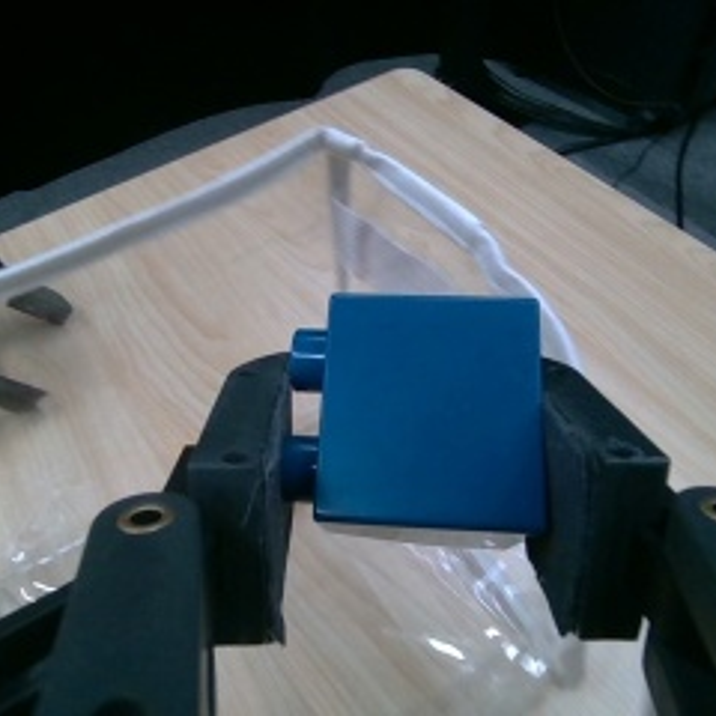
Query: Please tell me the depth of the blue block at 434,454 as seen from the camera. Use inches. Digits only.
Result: 4
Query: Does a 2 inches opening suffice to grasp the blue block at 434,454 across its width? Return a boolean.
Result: true
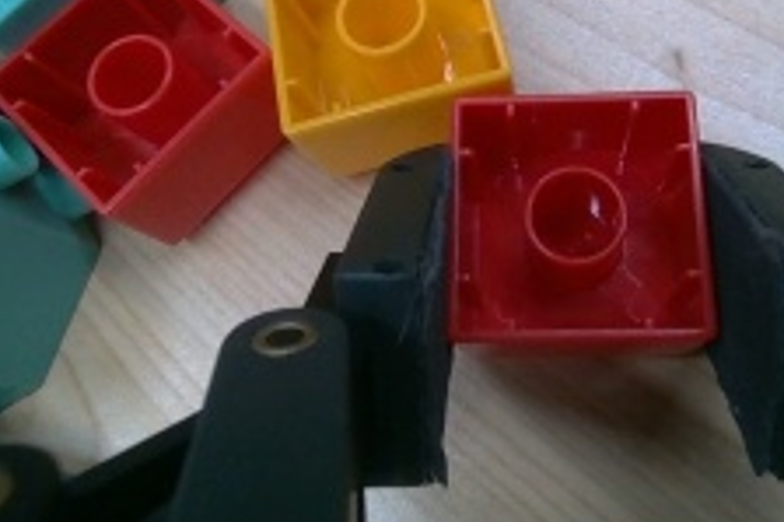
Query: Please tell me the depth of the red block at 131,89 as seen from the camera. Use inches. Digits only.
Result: 4
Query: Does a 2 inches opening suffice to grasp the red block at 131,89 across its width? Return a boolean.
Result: true
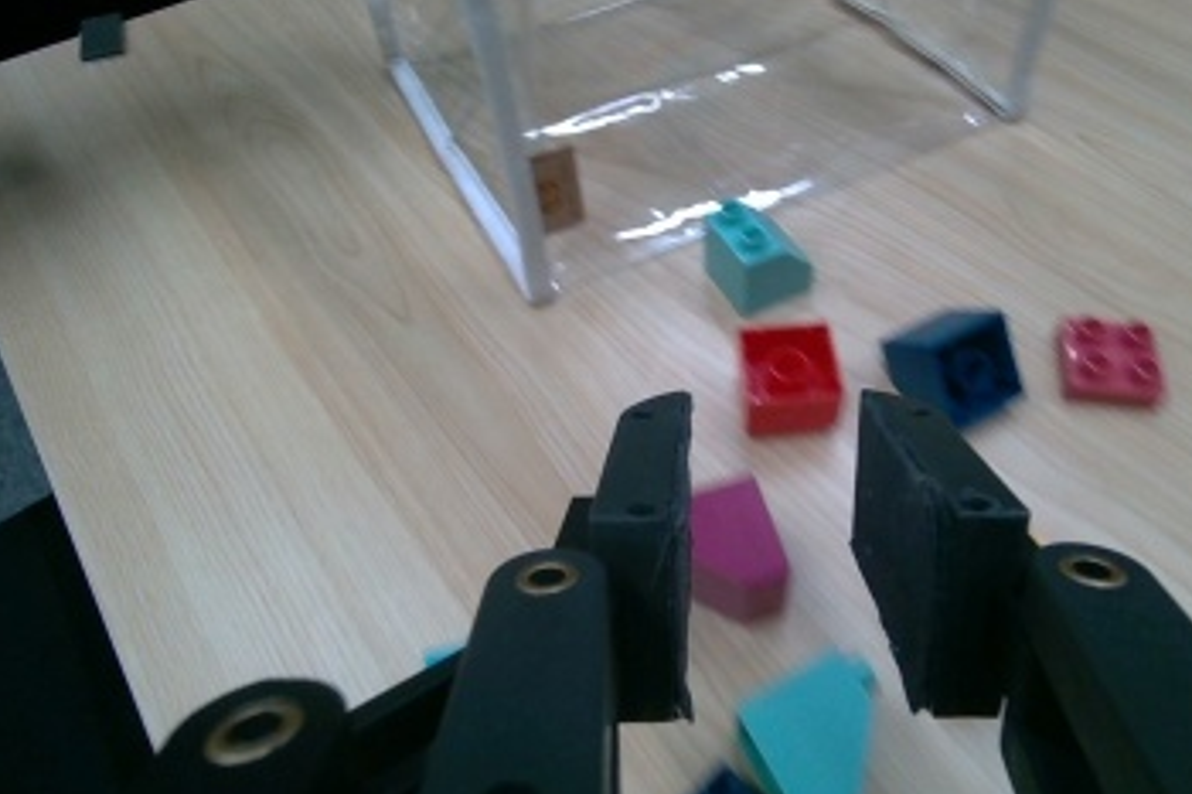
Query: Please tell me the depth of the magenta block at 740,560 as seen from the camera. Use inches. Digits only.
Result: 8
